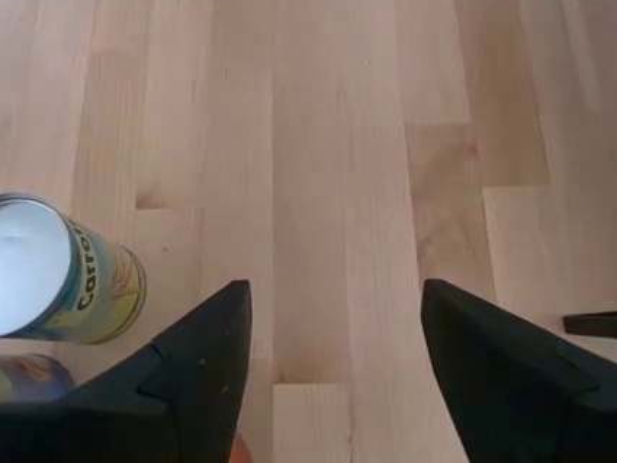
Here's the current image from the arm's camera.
Query: Depth estimate for the point at (463, 373), please. Use millimetres. Format: JSON
Result: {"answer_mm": 88}
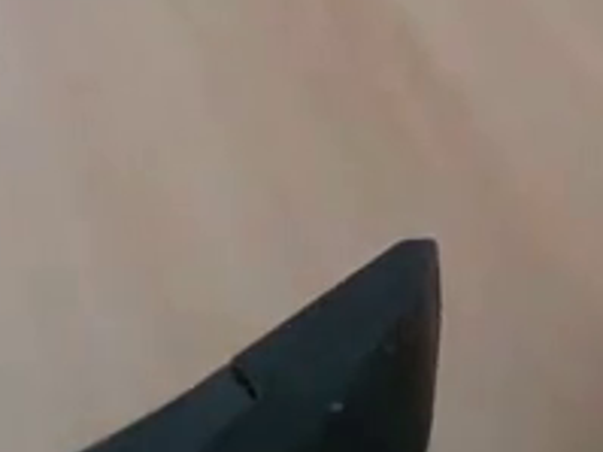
Query: Depth estimate for the point at (149, 122), please. Use millimetres. Format: JSON
Result: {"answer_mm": 167}
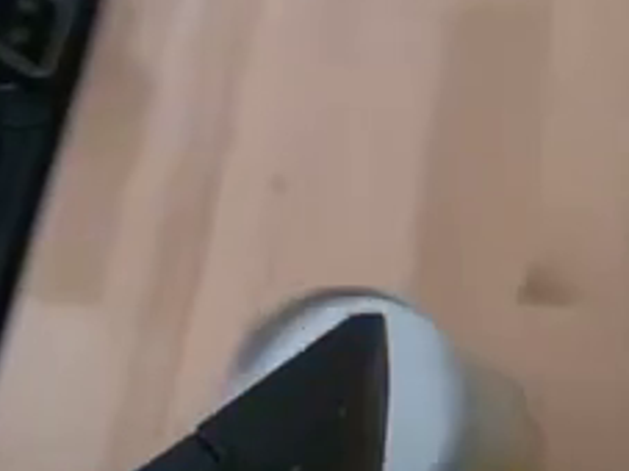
Query: Depth estimate for the point at (547, 112), please. Use millimetres. Format: JSON
Result: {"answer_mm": 348}
